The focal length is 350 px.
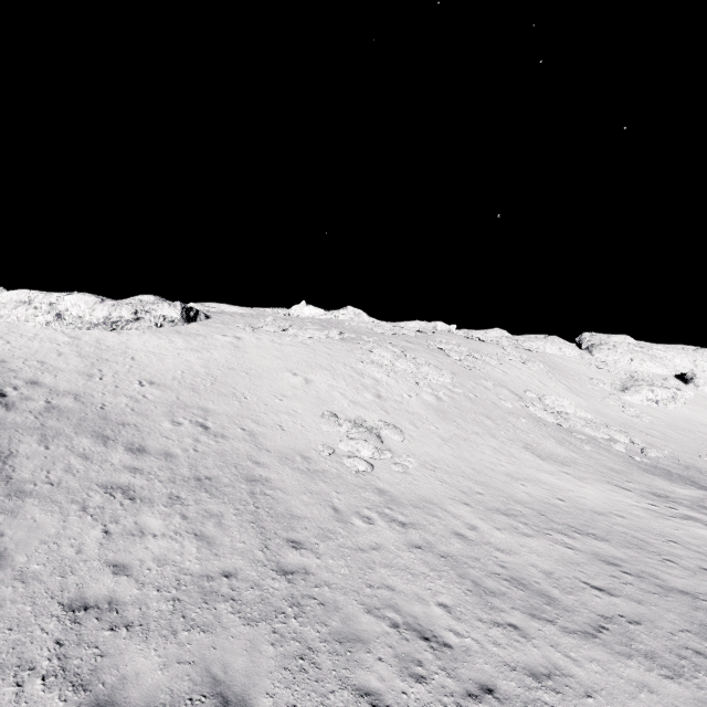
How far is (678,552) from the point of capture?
13.3 m

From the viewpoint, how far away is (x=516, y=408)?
26562 millimetres

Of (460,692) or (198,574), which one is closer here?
(460,692)

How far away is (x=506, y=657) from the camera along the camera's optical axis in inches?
295

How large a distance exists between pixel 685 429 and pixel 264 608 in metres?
47.0

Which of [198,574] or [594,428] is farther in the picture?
[594,428]

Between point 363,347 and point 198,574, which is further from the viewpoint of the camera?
point 363,347

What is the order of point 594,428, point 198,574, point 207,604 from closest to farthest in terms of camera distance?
point 207,604
point 198,574
point 594,428

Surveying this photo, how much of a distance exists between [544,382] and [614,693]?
33868 mm

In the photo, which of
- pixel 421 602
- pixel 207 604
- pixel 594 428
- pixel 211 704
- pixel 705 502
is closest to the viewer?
pixel 211 704

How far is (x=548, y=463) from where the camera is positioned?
19.8 m

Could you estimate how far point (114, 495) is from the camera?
10000 mm

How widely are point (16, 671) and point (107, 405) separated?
11.2 metres

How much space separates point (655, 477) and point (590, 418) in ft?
32.2

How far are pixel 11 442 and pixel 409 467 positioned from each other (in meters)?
14.2

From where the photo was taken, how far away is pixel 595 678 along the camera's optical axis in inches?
291

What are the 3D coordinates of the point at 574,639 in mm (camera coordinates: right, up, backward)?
(5238, -6753, -8359)

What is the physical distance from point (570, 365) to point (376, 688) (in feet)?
174

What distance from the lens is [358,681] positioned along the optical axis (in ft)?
21.1

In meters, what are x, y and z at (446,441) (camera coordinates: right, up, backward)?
(5.09, -4.79, -19.28)

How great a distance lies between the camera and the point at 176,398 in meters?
17.2

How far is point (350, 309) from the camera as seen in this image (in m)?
48.0

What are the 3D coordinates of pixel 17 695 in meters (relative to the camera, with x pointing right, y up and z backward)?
(-4.88, -4.96, -5.13)
